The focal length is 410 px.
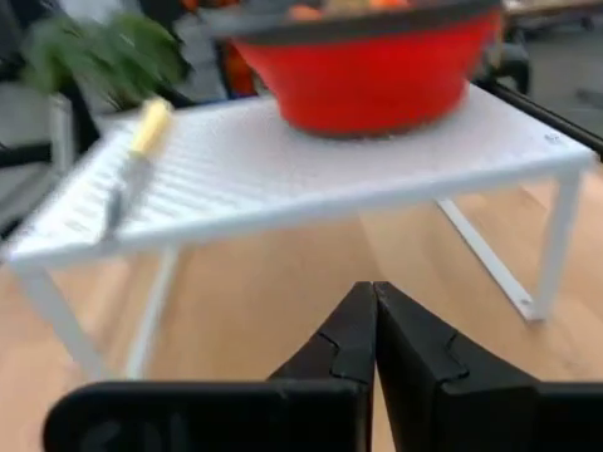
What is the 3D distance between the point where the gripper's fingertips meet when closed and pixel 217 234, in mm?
132

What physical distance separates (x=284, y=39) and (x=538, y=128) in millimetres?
167

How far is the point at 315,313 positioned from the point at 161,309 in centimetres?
14.2

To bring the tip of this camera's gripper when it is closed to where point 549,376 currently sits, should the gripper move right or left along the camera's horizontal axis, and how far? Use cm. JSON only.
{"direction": "right", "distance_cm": 14.1}

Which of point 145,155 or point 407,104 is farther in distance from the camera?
point 145,155

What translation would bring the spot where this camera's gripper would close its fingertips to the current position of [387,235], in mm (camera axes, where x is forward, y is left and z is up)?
(303, -71, 10)

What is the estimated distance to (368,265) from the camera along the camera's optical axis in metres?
0.374

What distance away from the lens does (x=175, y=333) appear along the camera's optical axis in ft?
1.119

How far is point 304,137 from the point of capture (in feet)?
0.975

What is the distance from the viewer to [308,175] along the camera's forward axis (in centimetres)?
24.3

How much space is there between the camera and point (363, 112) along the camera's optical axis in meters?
0.246

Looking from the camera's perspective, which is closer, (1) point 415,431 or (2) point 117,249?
(1) point 415,431

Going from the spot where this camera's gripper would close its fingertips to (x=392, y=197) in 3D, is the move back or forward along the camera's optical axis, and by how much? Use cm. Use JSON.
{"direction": "forward", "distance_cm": 11.0}

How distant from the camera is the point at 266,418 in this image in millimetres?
34

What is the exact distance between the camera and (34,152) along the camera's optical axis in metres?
0.770

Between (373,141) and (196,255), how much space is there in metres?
0.250

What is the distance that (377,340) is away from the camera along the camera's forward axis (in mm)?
83

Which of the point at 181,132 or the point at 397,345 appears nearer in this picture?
the point at 397,345

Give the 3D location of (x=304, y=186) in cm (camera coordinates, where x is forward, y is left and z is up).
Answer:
(23.2, -0.2, 2.3)

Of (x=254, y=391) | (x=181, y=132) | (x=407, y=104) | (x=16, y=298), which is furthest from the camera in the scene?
(x=16, y=298)

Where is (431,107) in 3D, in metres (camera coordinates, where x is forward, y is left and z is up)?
(0.256, -0.085, 0.077)

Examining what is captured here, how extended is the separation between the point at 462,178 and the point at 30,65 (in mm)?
601

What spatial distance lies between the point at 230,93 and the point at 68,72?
2324 mm

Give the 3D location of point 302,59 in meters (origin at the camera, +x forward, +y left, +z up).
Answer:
(0.222, -0.001, 0.091)

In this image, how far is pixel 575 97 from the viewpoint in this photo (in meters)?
2.893

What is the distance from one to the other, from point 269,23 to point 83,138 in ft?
2.047

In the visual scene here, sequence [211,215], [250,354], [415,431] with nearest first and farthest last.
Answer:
[415,431]
[211,215]
[250,354]
